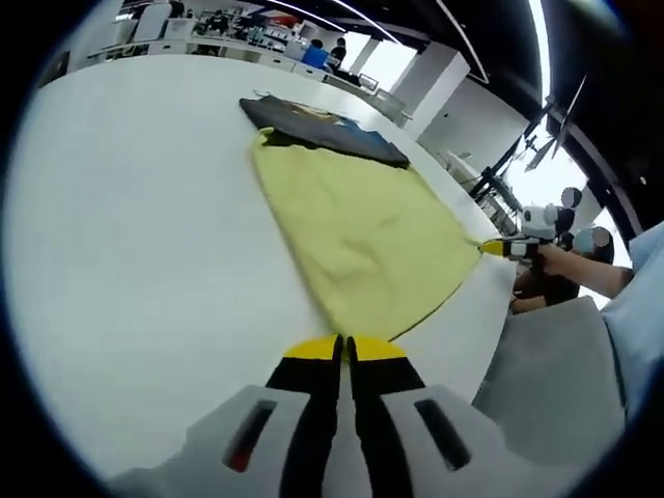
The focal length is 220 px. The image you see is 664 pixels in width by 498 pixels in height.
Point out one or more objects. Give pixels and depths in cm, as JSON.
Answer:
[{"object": "yellow garment", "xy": [358, 227], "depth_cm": 20.7}, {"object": "dark template", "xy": [322, 128], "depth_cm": 33.2}]

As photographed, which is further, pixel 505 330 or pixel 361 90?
pixel 361 90

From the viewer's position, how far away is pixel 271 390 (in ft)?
0.205

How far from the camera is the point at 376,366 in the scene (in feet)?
0.267

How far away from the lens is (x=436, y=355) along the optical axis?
15.4cm

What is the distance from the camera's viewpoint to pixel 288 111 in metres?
0.327

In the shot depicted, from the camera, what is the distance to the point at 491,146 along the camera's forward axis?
3448mm

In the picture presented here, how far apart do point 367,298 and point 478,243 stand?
341 mm

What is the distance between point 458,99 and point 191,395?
5.609 meters

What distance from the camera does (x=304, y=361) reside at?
0.086 m

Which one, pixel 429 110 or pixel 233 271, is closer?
pixel 233 271

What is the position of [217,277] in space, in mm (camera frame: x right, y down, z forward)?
(-72, 19, 111)

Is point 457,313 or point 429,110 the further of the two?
point 429,110

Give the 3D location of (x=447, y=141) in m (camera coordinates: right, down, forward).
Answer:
(2.365, -2.296, 4.095)

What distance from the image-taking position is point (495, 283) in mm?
323

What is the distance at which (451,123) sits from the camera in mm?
3920

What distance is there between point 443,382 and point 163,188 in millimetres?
269

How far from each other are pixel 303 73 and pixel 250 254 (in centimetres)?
244.7
